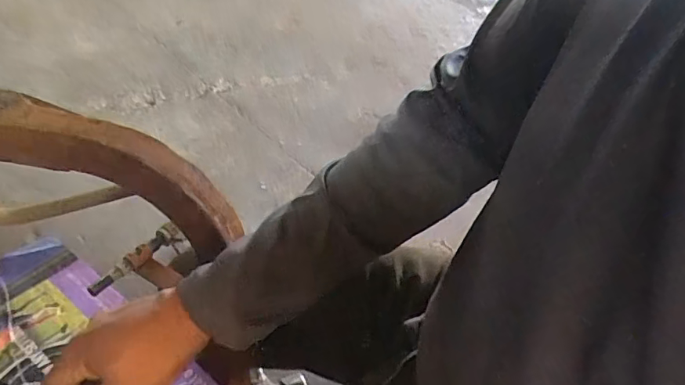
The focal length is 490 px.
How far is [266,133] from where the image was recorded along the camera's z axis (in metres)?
1.281

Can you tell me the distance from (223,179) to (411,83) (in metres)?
0.729

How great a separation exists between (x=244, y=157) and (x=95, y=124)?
80.3cm

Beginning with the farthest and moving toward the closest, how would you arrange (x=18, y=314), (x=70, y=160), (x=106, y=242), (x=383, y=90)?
(x=383, y=90), (x=106, y=242), (x=18, y=314), (x=70, y=160)

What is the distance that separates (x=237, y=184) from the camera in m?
1.184

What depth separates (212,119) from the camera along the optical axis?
4.343 ft

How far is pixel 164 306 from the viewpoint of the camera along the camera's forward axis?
35.3cm

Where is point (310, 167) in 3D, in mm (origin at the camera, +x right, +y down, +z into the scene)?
(-78, -60, 1210)

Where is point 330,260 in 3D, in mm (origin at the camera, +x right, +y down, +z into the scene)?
(-9, 52, 378)

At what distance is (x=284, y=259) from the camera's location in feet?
1.171

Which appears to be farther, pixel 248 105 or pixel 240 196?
pixel 248 105

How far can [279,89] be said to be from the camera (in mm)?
1423

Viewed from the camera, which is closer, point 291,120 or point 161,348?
point 161,348

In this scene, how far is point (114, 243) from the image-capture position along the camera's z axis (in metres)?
0.992

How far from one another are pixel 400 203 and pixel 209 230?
0.166 m

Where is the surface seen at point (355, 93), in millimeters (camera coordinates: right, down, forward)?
(39, -297, 1479)

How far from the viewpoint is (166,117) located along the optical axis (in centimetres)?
134.2

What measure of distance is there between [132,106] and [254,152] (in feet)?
1.350

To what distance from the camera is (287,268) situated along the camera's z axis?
35.9 cm

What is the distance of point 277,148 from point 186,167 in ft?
2.746

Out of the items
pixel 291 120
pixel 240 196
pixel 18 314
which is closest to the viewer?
pixel 18 314

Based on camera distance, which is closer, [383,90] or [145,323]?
[145,323]

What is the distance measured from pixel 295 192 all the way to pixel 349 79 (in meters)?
0.497
